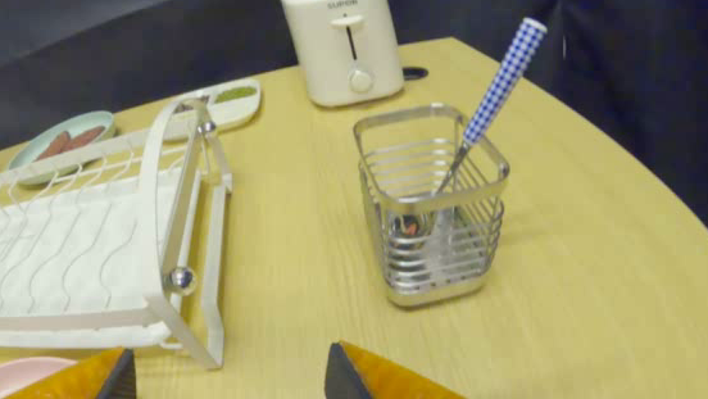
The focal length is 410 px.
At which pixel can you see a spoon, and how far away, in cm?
[497, 87], 19.9 cm

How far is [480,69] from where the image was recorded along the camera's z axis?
609 millimetres

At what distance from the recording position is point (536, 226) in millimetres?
303

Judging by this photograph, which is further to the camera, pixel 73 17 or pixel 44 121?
pixel 44 121

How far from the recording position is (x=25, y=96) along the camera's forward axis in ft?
2.10

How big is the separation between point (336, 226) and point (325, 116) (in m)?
0.24

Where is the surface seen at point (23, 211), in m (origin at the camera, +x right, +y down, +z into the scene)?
(-0.386, 0.018, 0.377)

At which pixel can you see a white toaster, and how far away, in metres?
(343, 39), 0.447 metres

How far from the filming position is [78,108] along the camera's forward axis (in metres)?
0.70

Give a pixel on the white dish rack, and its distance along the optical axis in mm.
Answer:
(45,248), 320 mm

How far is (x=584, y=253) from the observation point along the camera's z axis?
27.2 cm

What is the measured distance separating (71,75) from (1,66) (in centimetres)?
17.3

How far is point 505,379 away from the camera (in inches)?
7.87

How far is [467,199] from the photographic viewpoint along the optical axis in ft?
0.68

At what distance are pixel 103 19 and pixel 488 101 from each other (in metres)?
0.75

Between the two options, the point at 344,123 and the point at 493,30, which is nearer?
the point at 344,123

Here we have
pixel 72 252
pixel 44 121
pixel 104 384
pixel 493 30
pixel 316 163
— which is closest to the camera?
pixel 104 384

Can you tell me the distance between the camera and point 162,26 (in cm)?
65.7

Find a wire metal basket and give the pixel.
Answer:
(434, 205)

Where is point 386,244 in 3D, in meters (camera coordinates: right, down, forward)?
(0.019, 0.029, 0.236)

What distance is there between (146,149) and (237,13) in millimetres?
596
